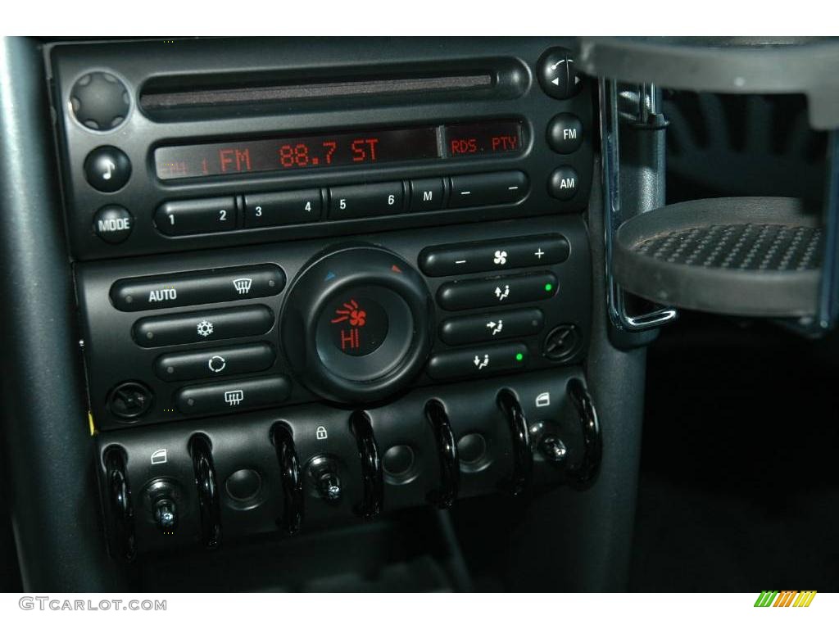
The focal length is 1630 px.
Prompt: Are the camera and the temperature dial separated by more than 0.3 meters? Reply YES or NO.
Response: YES

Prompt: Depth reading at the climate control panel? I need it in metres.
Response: 0.574

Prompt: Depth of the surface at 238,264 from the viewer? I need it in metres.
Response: 0.565

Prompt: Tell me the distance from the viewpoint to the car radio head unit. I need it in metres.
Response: 0.558

